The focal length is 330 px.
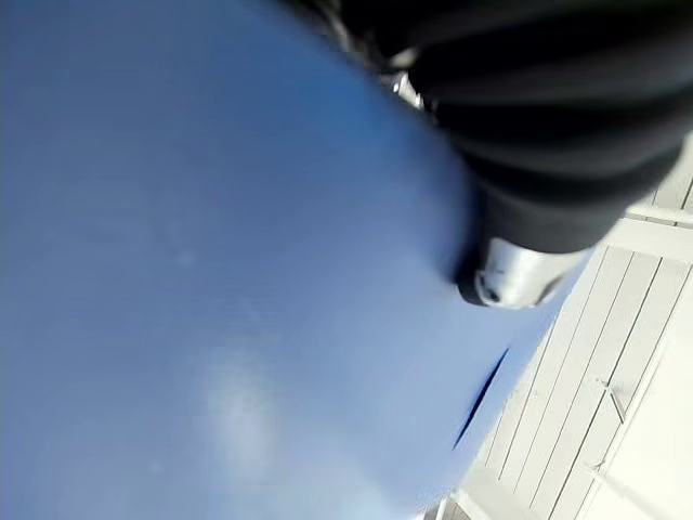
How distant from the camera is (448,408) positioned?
130 millimetres

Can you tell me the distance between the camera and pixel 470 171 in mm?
70

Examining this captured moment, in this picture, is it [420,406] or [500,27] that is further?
[420,406]

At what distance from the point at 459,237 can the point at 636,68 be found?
4.4cm

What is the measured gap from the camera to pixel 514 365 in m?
0.142

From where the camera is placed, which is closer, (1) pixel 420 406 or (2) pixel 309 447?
(2) pixel 309 447

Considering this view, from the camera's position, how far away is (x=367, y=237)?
6.5cm

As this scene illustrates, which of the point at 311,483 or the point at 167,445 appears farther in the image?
the point at 311,483

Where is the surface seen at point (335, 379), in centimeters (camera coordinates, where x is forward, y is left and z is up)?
(8.0, 0.5, -2.7)

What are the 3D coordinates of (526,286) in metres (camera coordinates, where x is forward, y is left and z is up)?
(0.076, -0.040, -0.004)

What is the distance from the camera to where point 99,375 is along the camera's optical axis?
52 mm

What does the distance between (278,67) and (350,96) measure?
12 millimetres

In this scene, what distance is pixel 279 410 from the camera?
0.241 feet

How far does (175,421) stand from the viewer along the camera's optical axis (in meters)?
0.062

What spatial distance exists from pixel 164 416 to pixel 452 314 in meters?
0.074

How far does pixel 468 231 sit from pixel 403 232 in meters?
0.019

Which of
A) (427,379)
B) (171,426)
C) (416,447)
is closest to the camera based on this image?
(171,426)

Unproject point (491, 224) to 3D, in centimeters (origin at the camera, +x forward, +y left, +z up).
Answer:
(6.8, -2.8, 0.9)

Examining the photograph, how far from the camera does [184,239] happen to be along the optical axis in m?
0.050

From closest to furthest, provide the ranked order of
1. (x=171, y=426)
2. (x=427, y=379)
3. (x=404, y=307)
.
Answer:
(x=171, y=426) < (x=404, y=307) < (x=427, y=379)

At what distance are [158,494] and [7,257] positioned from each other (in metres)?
0.054

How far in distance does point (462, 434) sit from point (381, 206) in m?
0.132

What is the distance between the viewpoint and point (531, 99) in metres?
0.044
